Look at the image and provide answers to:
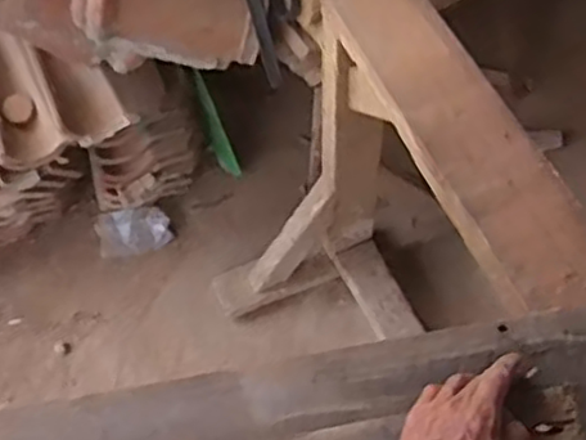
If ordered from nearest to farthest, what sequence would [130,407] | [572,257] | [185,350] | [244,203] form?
1. [130,407]
2. [572,257]
3. [185,350]
4. [244,203]

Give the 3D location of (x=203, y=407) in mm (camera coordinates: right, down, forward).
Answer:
(-80, 169, 720)

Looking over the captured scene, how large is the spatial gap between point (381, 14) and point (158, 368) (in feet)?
2.872

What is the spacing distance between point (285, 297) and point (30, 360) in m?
0.533

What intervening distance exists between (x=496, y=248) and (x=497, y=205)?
0.048m

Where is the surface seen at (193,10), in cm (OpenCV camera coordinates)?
(-16.4, -34.5, 134.8)

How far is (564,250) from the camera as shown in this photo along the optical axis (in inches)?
32.37

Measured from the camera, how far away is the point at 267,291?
5.317 ft

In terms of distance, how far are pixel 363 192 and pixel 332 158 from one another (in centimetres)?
15.1

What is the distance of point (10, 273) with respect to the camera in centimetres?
175.7

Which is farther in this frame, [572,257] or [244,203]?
[244,203]

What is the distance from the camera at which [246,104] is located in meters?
1.767

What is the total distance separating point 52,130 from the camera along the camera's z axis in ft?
4.973

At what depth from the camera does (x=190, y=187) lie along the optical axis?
1.737m

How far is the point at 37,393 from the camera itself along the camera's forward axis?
1578 millimetres

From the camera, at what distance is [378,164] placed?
56.12 inches

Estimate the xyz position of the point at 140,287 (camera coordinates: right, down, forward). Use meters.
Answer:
(-0.318, 0.143, 1.683)

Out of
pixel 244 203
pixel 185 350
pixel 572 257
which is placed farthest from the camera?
pixel 244 203

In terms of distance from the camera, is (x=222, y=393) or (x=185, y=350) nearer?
(x=222, y=393)

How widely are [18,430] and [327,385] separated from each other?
27.6cm

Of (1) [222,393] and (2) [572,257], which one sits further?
(2) [572,257]

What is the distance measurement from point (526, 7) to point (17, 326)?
4.561 ft

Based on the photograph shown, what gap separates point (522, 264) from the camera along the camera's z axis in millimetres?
819
